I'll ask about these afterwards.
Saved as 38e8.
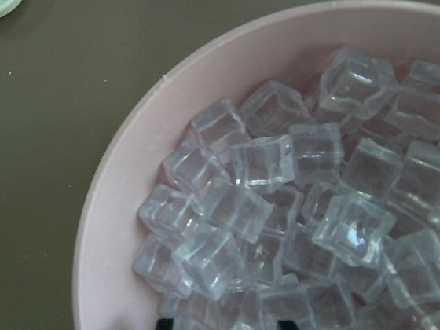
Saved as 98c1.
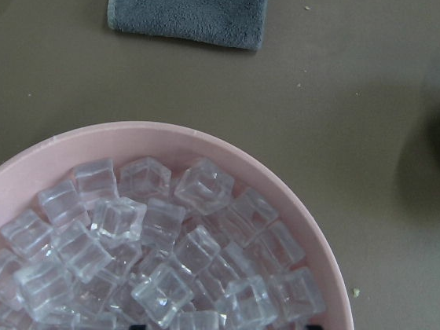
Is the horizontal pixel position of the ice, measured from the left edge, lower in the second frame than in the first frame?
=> yes
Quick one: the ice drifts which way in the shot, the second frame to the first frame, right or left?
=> right
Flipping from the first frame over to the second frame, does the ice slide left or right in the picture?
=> left
